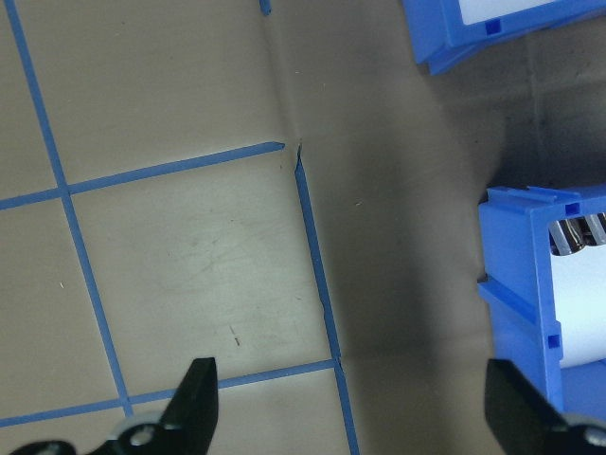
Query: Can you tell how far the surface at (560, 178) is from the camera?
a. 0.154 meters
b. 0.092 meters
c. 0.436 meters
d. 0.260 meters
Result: c. 0.436 meters
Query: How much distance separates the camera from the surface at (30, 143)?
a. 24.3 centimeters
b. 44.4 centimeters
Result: b. 44.4 centimeters
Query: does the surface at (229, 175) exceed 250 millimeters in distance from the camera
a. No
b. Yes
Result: b. Yes
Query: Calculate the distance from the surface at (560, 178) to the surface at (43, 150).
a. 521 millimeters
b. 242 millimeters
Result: a. 521 millimeters
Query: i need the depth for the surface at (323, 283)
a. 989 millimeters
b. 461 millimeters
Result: b. 461 millimeters
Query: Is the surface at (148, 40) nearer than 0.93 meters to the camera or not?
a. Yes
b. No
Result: a. Yes
